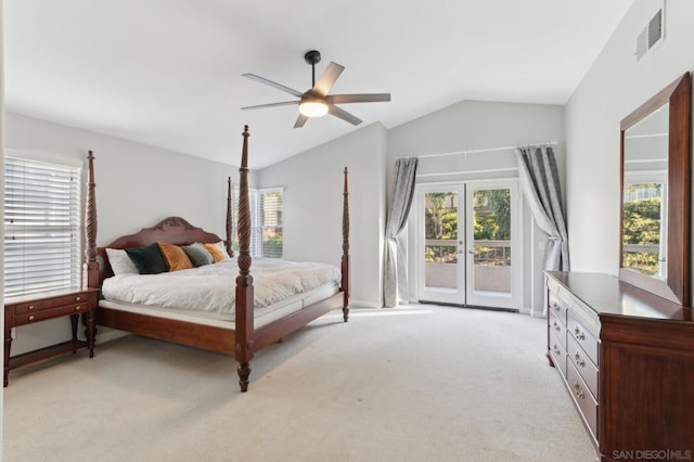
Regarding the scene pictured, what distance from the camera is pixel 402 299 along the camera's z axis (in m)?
5.49

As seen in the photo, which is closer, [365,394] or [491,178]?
[365,394]

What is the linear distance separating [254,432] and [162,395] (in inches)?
37.6

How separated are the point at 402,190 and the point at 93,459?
181 inches

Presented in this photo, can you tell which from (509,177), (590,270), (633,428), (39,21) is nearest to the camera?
(633,428)

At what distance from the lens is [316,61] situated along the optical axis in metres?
3.23

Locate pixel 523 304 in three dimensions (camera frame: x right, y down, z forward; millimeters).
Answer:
(2557, 1062, 4883)

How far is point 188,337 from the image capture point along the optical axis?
9.75 feet

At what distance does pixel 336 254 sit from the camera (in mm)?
5648

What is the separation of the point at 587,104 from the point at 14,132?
5770 mm

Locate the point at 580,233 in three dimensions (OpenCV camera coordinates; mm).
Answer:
(2673, 31, 3850)

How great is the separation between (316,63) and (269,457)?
3239mm

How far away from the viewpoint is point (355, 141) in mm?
5465

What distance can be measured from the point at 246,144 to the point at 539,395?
10.3ft

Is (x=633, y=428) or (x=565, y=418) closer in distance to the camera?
(x=633, y=428)

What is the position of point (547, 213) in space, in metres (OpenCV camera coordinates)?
(2.68, -0.24, 4.52)

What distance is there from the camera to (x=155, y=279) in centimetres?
348

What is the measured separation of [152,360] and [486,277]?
4.45 meters

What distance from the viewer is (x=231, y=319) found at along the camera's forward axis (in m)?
2.85

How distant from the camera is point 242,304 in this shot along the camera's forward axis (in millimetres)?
2744

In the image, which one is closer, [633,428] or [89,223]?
[633,428]

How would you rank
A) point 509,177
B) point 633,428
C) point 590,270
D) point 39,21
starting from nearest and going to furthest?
1. point 633,428
2. point 39,21
3. point 590,270
4. point 509,177

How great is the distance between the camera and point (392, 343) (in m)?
3.72
